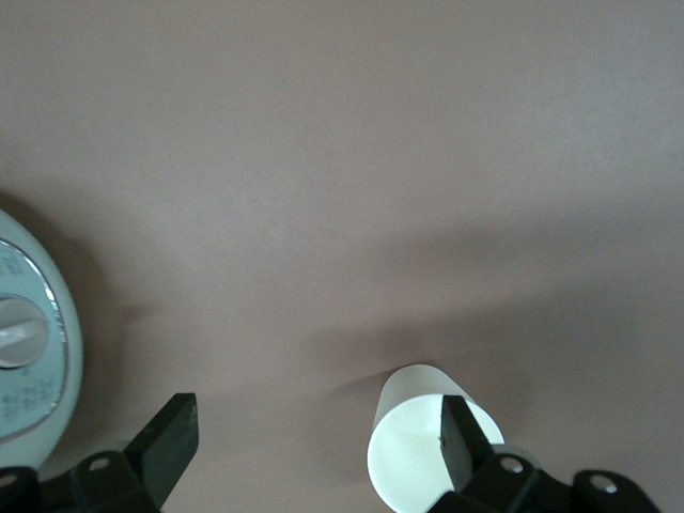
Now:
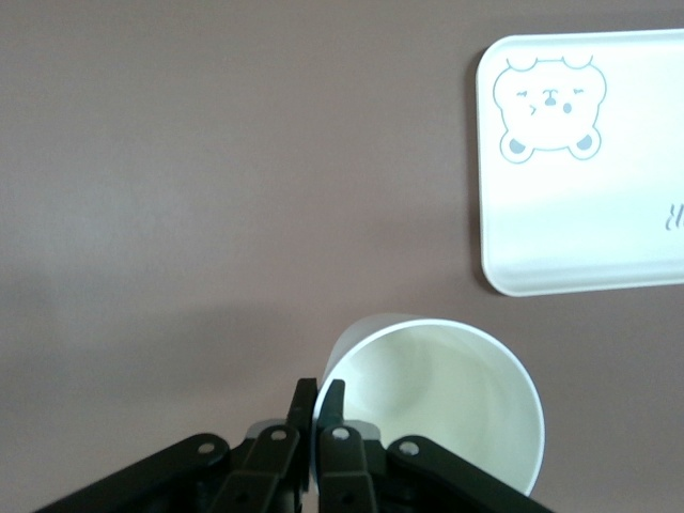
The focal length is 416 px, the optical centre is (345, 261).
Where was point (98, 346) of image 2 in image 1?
[399, 212]
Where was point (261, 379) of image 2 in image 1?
[600, 233]
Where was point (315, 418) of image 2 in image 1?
on the gripper
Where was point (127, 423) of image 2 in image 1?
[438, 306]
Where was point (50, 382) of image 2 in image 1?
[345, 262]
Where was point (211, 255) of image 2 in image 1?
[528, 81]
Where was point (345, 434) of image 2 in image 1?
on the gripper
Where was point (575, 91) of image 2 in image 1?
out of view
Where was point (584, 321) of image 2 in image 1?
out of view
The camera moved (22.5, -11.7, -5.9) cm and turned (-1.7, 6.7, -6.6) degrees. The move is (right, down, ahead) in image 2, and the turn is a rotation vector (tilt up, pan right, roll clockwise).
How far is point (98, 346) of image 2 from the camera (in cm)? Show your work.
Same point in image 1: (399, 212)
Lens distortion: small
Without the rotation = (399, 212) rotated by (1.7, -6.7, 6.6) degrees = (356, 204)
Disparity in x = 356 − 98 = 258 px
Pixels from centre = 356 − 345 = 11 px
Depth = (focal length × move right − pixels from centre × move ahead) / disparity = (416 × 22.5 − 11 × (-5.9)) / 258 = (9360 − (-64.9)) / 258 = 9424.9 / 258 = 36.5 cm
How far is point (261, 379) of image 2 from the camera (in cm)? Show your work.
Same point in image 1: (600, 233)
Lens distortion: small
Without the rotation = (600, 233) rotated by (1.7, -6.7, 6.6) degrees = (540, 248)
Disparity in x = 540 − 261 = 279 px
Pixels from centre = 540 − 345 = 195 px
Depth = (focal length × move right − pixels from centre × move ahead) / disparity = (416 × 22.5 − 195 × (-5.9)) / 279 = (9360 − (-1150.5)) / 279 = 10510.5 / 279 = 37.7 cm
